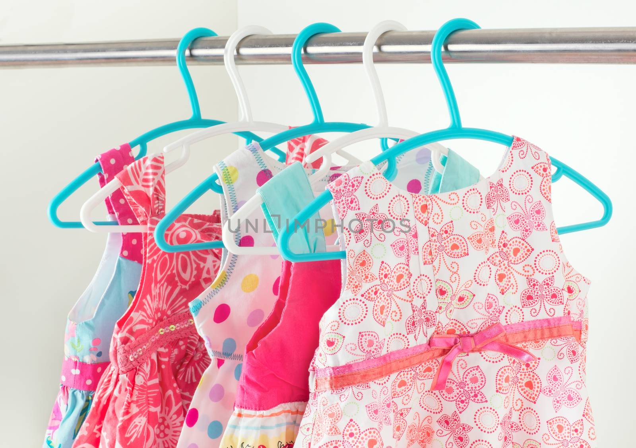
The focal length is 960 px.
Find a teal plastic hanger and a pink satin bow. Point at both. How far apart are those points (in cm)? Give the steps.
Teal plastic hanger: pixel (445, 135), depth ≈ 82.0 cm
Pink satin bow: pixel (472, 346), depth ≈ 82.4 cm
Offset across the image ≈ 18.2 cm
Depth offset = 82.4 - 82.0 = 0.4 cm
Total distance = √(offset across the image² + depth offset²) = √(18.2² + 0.4²) = 18.2 cm
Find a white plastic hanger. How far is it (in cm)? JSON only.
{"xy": [327, 154], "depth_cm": 85.1}
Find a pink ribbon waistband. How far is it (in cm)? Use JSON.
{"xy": [447, 352], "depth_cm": 82.6}
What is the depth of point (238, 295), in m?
0.874
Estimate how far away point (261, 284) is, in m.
0.885
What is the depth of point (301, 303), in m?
0.828
